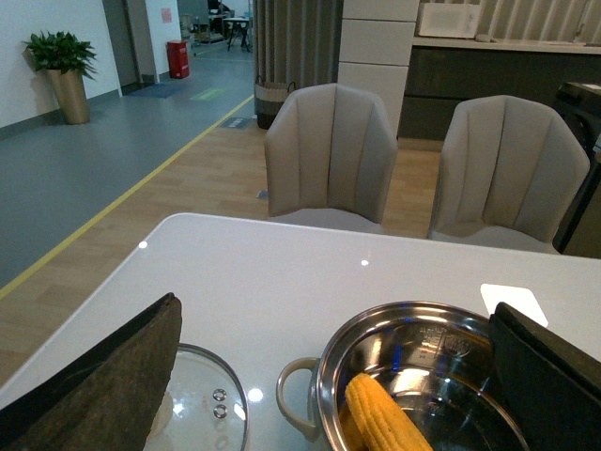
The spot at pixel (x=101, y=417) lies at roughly 6.7 centimetres from the camera.
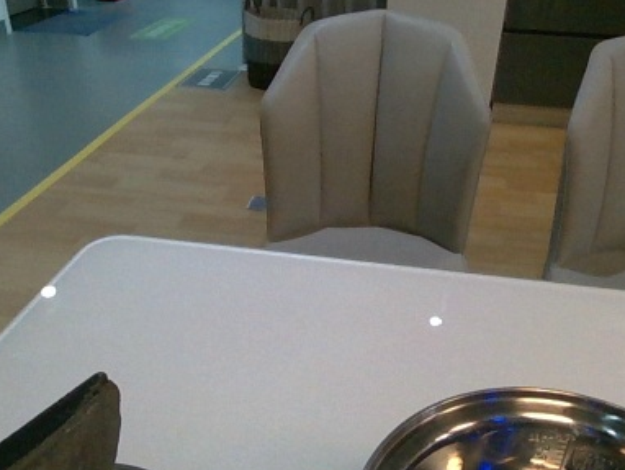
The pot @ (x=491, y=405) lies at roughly 40.1 centimetres from the camera.
